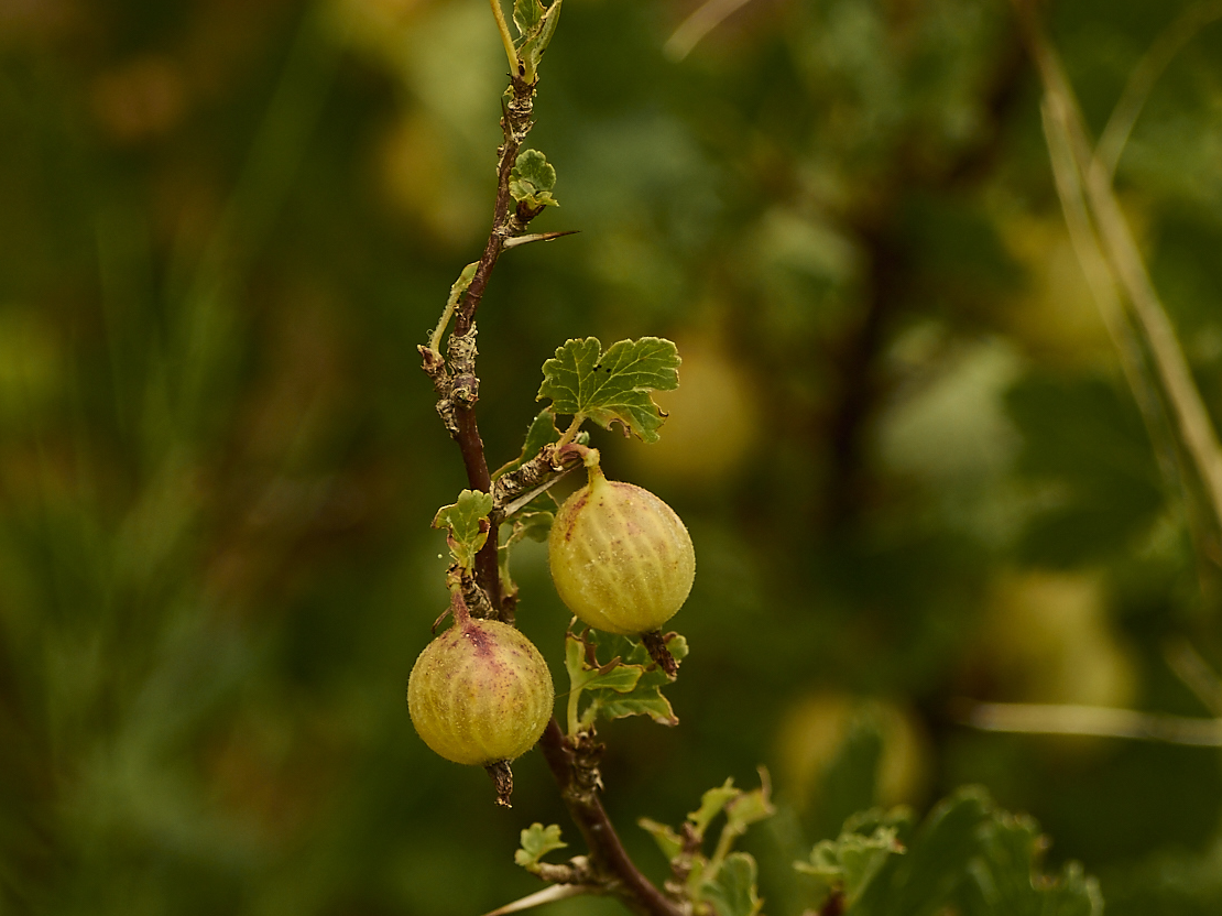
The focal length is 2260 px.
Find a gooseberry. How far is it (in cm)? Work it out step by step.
Location: (620, 556)
Endpoints: (587, 453), (654, 630)
Size in the image = √((654 − 587)² + (630 − 453)²) = 189 px
Physical size ≈ 1.9 cm
Depth = focal length × physical size ÷ size in the image = 2260 × 1.9 ÷ 189 = 22.7 cm
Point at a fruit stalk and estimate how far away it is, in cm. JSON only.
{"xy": [612, 854], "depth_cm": 23.4}
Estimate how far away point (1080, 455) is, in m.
0.36
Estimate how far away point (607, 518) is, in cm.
22.5
